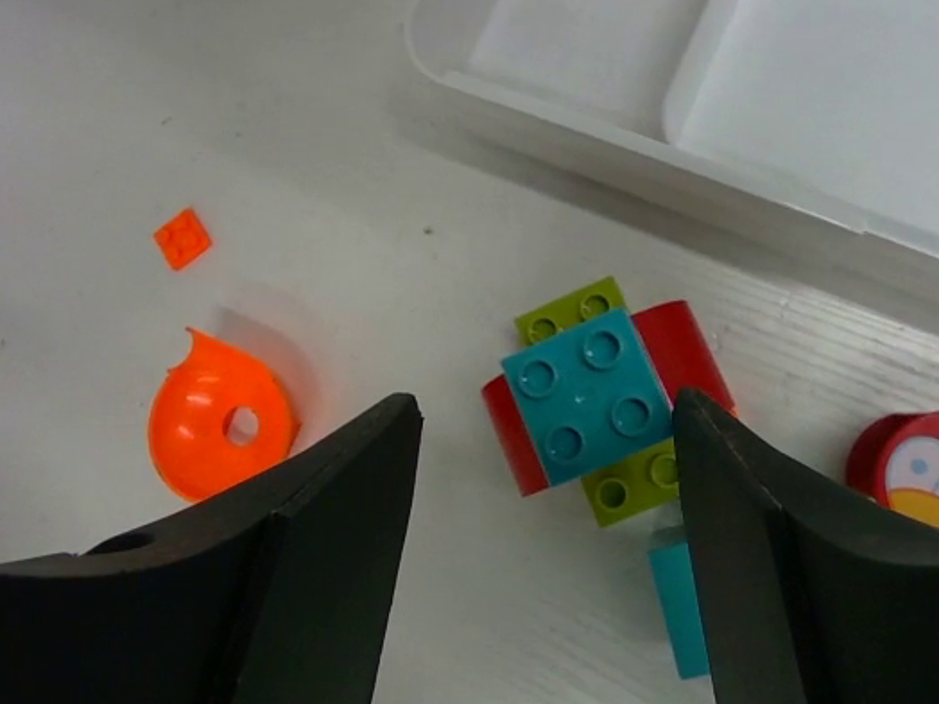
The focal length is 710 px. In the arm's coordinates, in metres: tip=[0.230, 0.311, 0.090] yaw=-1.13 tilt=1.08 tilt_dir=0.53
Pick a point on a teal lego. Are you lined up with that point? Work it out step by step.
Teal lego: pixel (590, 394)
Spot straight below the gripper: (554, 409)
Offset right in the image: about 0.008 m
Offset up in the image: about 0.003 m
Image right, in the arm's axes = (cos(yaw), sin(yaw)) = (cos(-1.13), sin(-1.13)) = (0.427, -0.904)
Image up, in the arm's axes = (-sin(yaw), cos(yaw)) = (0.904, 0.427)
Move = offset right * image right + offset up * image up = 0.008 * (0.427, -0.904) + 0.003 * (0.904, 0.427) = (0.006, -0.006) m
Target = tip + move = (0.230, 0.311) + (0.006, -0.006) = (0.236, 0.305) m
Distance to move = sqrt(0.006^2 + (-0.006)^2) = 0.008 m
Lined up (within 0.02 m)? 0.008 < 0.02, so yes
